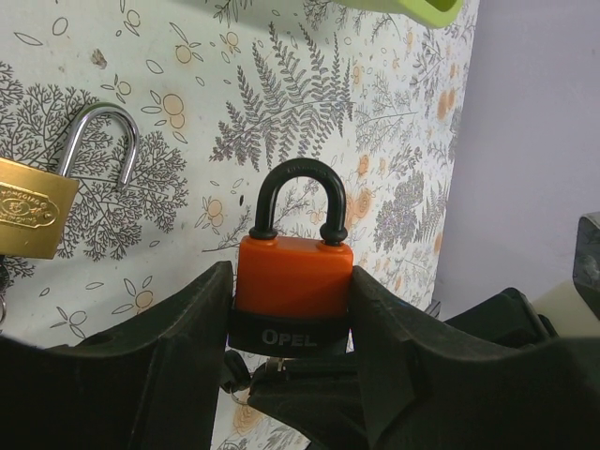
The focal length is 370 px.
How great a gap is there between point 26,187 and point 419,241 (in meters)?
0.506

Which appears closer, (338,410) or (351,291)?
(351,291)

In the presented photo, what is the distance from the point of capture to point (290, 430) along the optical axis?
337mm

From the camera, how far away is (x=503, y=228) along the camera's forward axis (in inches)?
24.54

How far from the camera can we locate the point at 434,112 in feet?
1.575

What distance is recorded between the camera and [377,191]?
0.385 m

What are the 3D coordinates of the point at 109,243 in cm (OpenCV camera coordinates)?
(-8.1, 0.7, 16.2)

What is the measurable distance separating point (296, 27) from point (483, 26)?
0.491 m

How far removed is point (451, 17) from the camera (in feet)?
0.728

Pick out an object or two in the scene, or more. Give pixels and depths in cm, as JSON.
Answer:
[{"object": "orange-and-black padlock", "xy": [292, 277], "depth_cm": 12.9}, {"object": "brass padlock", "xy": [33, 211], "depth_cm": 12.5}]

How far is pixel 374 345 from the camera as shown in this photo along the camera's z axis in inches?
3.73

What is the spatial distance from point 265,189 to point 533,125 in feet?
1.966

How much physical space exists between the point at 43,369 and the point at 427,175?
20.60 inches

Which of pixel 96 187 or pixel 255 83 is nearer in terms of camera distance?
pixel 96 187

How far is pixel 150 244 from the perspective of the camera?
17.9cm

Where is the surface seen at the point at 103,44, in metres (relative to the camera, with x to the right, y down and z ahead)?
(-0.074, -0.072, 0.143)

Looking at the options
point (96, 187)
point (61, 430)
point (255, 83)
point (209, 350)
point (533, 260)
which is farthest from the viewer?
point (533, 260)

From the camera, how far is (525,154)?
0.581 m
